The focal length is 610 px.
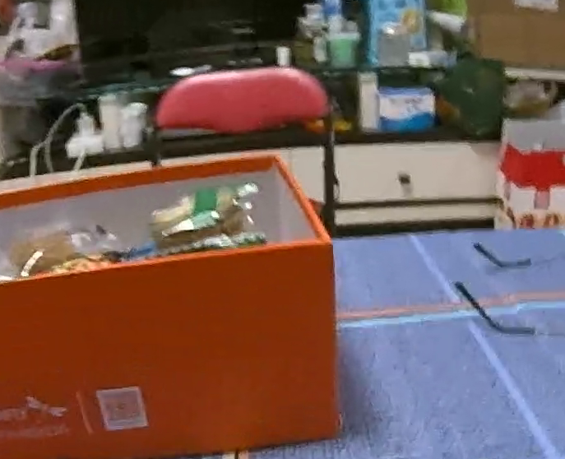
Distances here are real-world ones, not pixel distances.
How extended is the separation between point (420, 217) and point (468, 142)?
23.6cm

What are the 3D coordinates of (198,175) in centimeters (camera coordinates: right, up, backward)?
(-5.5, 3.6, -40.3)

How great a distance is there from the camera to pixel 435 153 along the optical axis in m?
1.527

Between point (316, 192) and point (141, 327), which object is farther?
point (316, 192)

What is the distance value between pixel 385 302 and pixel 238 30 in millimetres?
1481

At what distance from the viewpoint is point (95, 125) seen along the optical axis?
1580mm

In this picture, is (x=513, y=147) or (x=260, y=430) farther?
(x=513, y=147)

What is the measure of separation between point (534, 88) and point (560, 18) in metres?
0.228

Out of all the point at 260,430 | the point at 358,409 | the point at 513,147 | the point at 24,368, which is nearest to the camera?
the point at 24,368

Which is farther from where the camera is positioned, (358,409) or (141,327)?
(358,409)

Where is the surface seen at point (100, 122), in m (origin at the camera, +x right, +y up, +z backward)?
(-0.483, 0.297, -1.583)

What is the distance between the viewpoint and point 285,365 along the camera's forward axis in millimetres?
266

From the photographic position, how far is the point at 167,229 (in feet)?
1.009

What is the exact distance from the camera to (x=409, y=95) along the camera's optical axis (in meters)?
1.515

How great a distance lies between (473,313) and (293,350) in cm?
17.9

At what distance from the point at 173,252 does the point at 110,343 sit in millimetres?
67

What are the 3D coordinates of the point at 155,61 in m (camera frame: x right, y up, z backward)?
(-0.369, 0.504, -1.743)

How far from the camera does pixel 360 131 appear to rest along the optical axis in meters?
1.555

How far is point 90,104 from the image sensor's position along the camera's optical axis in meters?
1.588

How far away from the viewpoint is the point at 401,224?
160.3 centimetres

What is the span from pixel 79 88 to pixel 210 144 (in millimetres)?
413

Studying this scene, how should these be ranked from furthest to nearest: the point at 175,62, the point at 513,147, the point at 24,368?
the point at 175,62 → the point at 513,147 → the point at 24,368

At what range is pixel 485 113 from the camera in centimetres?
146.2
